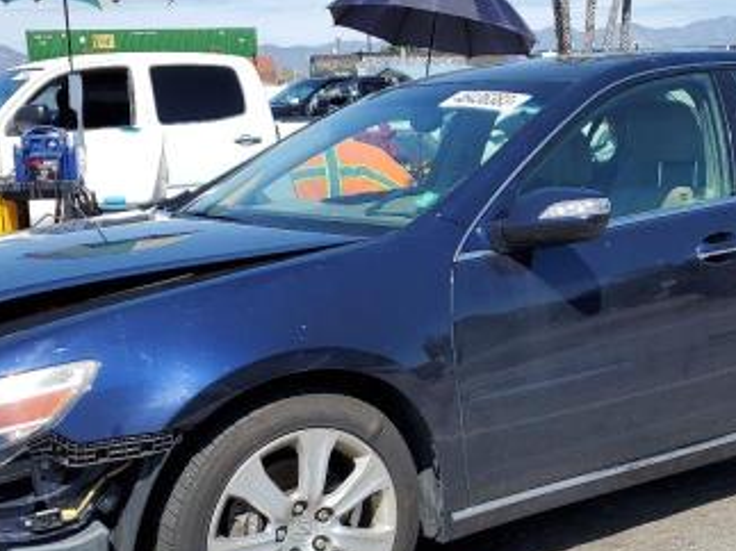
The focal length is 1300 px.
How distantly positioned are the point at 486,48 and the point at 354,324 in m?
11.2

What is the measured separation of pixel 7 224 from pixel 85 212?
2.17 feet

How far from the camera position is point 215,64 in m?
10.9

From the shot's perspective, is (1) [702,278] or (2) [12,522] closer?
(2) [12,522]

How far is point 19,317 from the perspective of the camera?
11.2ft

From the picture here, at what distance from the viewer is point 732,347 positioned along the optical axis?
420 cm

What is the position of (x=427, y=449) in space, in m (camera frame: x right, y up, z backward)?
(0.17, -0.49, -3.67)

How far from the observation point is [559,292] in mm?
3812

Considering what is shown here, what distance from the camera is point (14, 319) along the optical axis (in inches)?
134

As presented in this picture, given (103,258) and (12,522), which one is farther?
(103,258)

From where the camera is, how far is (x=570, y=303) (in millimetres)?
3831

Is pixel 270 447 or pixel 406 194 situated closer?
pixel 270 447

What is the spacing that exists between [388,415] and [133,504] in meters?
0.79

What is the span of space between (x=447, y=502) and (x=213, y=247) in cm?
100

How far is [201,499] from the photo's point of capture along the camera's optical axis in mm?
3252

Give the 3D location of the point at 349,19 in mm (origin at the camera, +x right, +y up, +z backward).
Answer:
(-192, 2839, -14750)

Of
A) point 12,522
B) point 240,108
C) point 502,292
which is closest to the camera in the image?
point 12,522

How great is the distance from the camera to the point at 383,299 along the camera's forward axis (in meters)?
3.57

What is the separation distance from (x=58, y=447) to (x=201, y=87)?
25.8 feet

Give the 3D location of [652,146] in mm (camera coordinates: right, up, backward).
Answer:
(936, 423, -4267)

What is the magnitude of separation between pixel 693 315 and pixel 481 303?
2.69 feet

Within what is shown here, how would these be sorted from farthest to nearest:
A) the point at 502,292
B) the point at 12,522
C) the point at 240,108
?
the point at 240,108, the point at 502,292, the point at 12,522

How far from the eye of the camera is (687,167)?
4.31 meters
